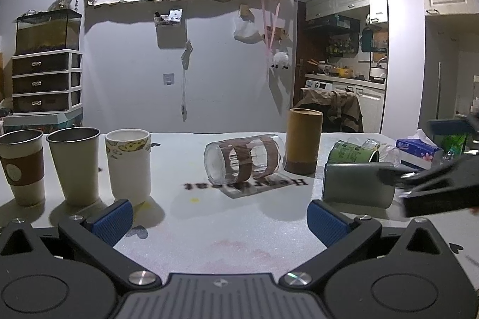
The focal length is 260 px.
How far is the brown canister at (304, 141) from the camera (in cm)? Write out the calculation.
True span ≈ 6.6 cm
Edge pixels: (285, 139), (319, 143)
Span in pixels = √((319 - 285)² + (143 - 139)²) = 34 px
Depth = focal length × true span / span in pixels = 260 × 6.6 / 34 = 50.5 cm
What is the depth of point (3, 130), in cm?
90.1
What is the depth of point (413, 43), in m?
1.434
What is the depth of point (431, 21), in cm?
127.7
